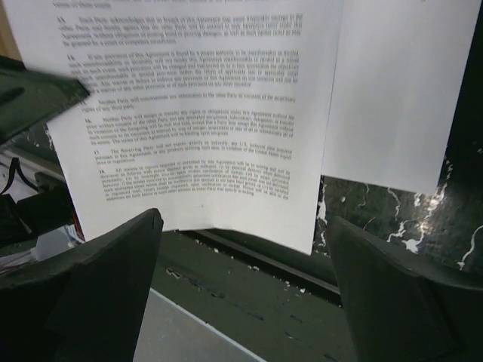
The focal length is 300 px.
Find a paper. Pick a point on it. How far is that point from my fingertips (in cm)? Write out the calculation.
Where the fingertips would meet: at (240, 222), depth: about 14.9 cm
Paper: at (200, 127), depth: about 25.3 cm
Forward = object depth - fingertip depth = 25.3 - 14.9 = 10.4 cm
Right of the fingertips: about -3.6 cm
Down from the fingertips: about -6.8 cm
Straight-line distance = sqrt(forward^2 + right^2 + down^2) = sqrt(10.4^2 + (-3.6)^2 + (-6.8)^2) = 12.9 cm
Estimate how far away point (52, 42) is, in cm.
19.0
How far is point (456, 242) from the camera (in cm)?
18.2
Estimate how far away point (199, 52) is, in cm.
22.5
